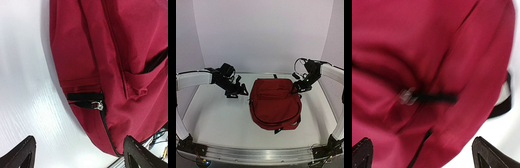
Along where the gripper points, the separation between its tips and the black strap at pixel (x=503, y=105) is 73 millimetres.
For the fingers to line up with the black strap at pixel (x=503, y=105), the hand should shift 129 millimetres to the right.
